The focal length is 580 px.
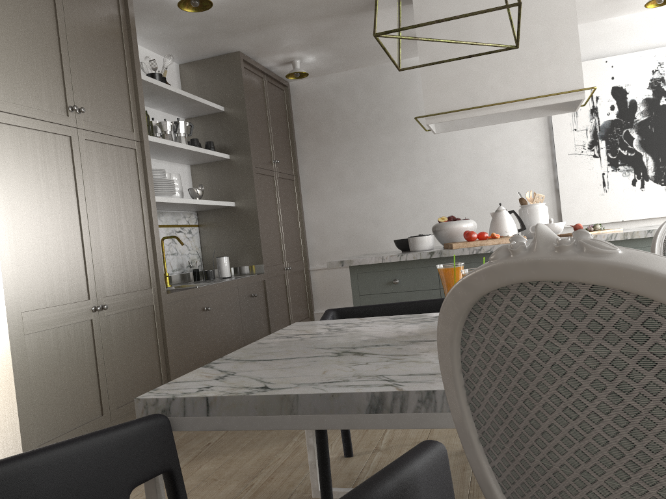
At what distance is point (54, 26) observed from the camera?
2.61m

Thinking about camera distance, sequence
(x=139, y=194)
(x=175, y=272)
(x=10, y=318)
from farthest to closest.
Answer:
(x=175, y=272) → (x=139, y=194) → (x=10, y=318)

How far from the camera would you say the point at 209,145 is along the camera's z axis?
4.36 metres

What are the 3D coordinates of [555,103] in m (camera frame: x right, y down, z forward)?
(1.27, -0.84, 3.30)

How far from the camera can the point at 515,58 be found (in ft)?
11.0

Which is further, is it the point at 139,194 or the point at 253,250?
the point at 253,250

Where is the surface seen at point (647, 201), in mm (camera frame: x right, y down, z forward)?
(2490, -378, 4567)

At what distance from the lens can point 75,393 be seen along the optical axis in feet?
8.20

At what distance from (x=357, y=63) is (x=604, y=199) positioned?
2.37 meters

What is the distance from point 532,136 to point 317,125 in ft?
6.24

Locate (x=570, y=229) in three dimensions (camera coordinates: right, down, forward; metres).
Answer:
(1.97, -0.17, 4.78)

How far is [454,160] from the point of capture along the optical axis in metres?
5.02

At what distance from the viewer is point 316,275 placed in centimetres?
544

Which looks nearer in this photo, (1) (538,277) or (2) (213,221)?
(1) (538,277)

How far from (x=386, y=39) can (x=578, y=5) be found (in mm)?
3601

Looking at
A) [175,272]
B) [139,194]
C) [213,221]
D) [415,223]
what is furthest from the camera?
[415,223]

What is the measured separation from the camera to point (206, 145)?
4.37 metres

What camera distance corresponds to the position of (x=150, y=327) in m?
3.06

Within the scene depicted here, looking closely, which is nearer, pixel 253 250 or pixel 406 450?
pixel 406 450

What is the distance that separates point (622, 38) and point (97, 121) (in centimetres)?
403

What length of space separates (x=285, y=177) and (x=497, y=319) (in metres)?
4.72

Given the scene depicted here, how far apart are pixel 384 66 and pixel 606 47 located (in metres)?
1.81

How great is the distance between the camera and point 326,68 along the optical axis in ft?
16.8
